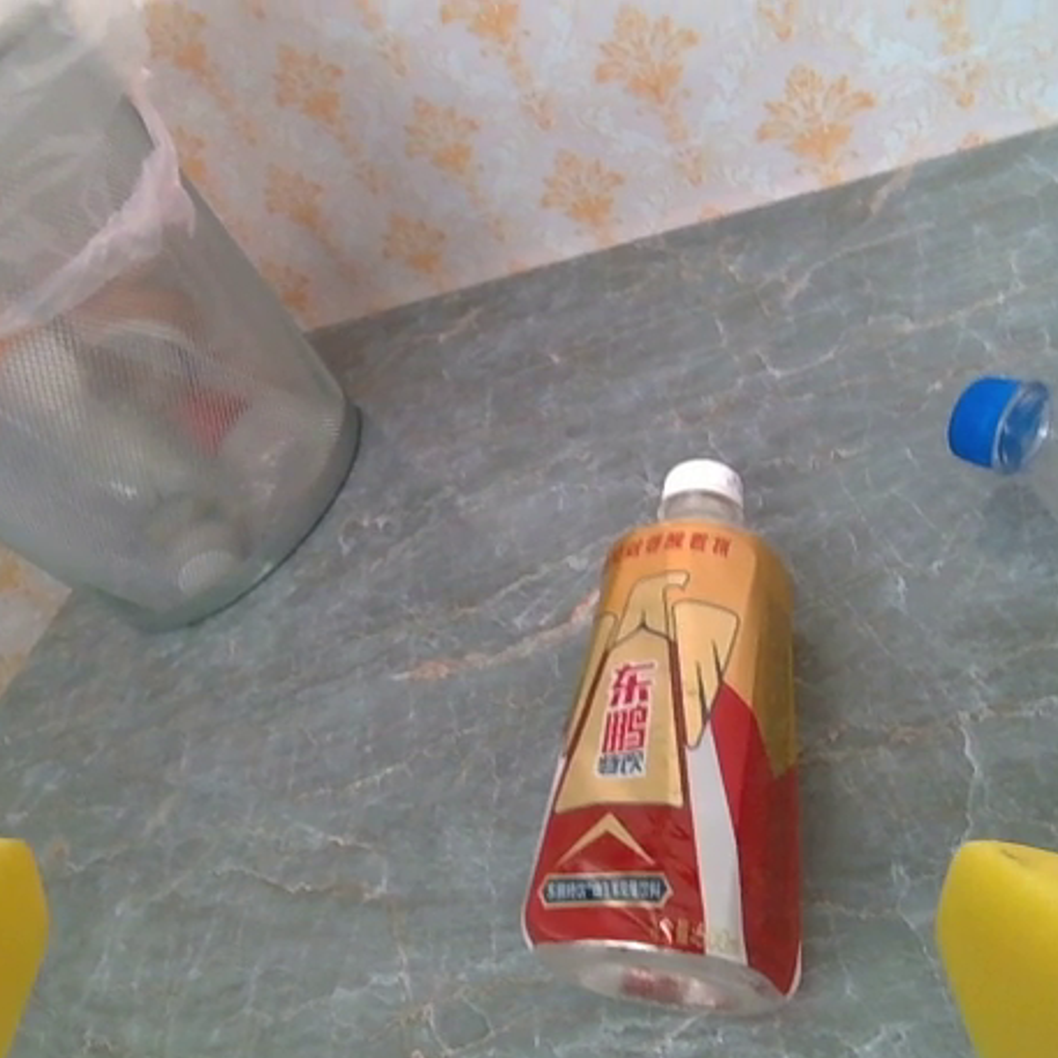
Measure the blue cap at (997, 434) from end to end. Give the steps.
Real span: about 2.9 cm
Edge pixels: (992, 467), (1006, 378)
Span in pixels = sqrt((1006 - 992)^2 + (467 - 378)^2) = 90 px
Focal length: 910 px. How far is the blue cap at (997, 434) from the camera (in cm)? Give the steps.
Depth = focal length * real span / span in pixels = 910 * 2.9 / 90 = 29.3 cm
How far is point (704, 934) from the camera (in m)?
0.217
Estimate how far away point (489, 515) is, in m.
0.463
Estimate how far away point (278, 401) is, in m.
0.520
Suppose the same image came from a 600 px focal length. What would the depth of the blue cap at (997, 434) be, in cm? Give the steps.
Depth = focal length * real span / span in pixels = 600 * 2.9 / 90 = 19.3 cm
